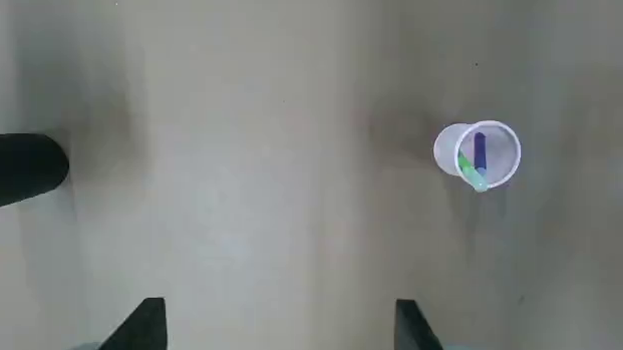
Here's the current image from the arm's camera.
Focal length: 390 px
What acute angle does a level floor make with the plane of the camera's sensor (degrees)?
Approximately 8 degrees

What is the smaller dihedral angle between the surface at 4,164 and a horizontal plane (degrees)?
Approximately 87 degrees

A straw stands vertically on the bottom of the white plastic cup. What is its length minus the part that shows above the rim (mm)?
Approximately 85 mm

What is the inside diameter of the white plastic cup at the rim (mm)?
Approximately 80 mm

